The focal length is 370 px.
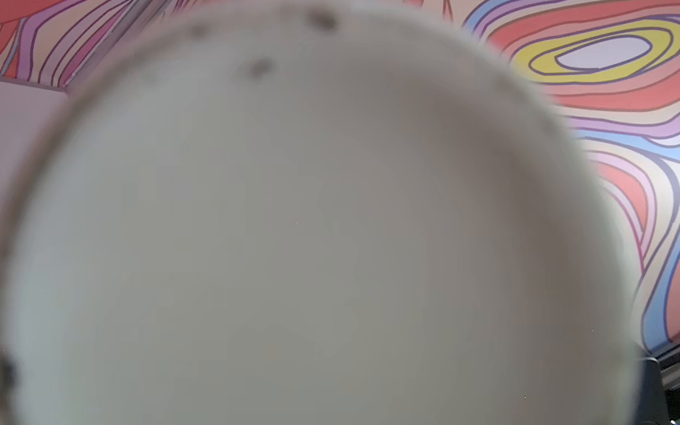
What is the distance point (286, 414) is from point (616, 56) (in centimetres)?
75.7

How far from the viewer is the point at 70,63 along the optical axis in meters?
0.612

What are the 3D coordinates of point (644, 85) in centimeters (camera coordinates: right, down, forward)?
(45.8, -18.3, 64.8)

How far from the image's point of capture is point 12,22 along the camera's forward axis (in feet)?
1.539

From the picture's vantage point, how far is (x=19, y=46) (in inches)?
19.95

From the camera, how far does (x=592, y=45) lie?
0.640 metres

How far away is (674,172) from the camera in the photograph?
2.192 feet

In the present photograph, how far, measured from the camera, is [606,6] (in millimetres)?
631

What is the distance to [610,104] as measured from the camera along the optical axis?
0.654 meters

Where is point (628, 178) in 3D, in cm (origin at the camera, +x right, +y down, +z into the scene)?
(45.3, -5.2, 67.2)

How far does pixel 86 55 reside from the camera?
0.624 m

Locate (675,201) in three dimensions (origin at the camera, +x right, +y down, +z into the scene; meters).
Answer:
(0.521, -0.016, 0.676)

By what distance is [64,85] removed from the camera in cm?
63.8

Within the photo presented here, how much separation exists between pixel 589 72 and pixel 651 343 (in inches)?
17.20

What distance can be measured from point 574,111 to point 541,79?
72mm
